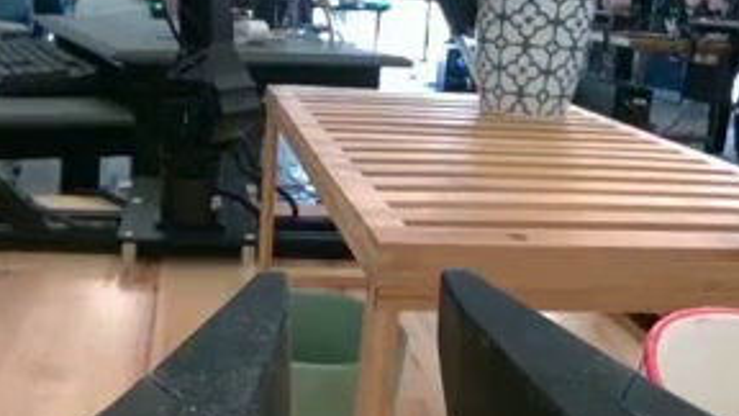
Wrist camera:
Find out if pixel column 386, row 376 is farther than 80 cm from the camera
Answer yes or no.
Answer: No.
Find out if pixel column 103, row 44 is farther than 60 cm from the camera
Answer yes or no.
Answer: Yes.
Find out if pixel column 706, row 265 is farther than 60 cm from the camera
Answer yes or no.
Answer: No.
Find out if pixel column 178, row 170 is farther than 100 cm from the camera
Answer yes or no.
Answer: No.
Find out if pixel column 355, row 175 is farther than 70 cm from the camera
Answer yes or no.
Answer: No.
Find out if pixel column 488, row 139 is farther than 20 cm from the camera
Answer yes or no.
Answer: Yes.
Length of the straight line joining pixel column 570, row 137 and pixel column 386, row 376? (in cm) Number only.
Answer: 25.6
